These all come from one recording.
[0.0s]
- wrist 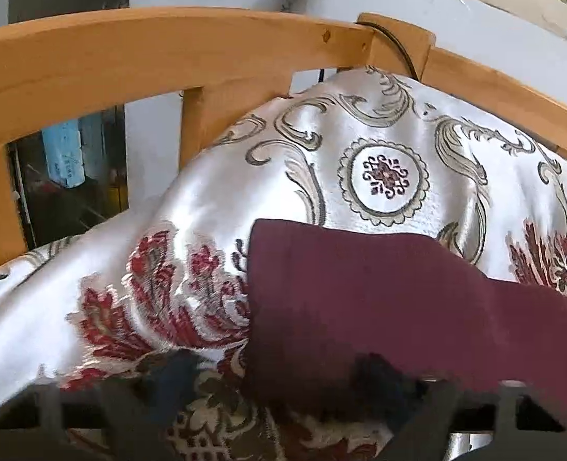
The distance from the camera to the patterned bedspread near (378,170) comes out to 0.26 meters.
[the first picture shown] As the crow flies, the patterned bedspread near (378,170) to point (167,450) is 0.24 meters.
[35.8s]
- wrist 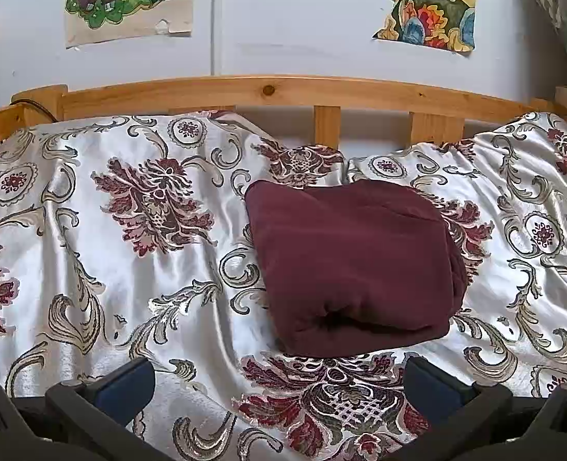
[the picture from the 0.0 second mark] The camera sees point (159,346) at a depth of 0.15 meters.
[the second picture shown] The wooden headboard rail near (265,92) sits 0.66 meters from the camera.
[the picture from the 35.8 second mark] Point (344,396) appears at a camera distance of 0.27 meters.
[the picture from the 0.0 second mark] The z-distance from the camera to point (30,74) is 0.14 meters.
